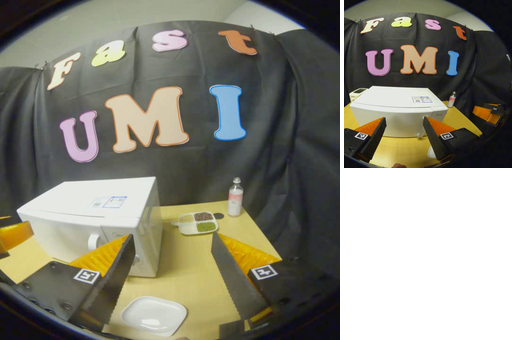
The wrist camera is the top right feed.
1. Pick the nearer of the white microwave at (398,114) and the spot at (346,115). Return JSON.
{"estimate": "white microwave at (398,114)"}
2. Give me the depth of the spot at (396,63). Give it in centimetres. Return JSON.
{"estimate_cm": 61.0}
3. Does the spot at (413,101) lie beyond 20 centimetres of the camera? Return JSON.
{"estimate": true}
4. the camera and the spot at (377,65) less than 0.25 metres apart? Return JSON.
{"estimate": false}
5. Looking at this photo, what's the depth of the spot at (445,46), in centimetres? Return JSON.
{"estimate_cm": 67.3}
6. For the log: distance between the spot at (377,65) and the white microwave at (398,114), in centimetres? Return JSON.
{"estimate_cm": 63.3}
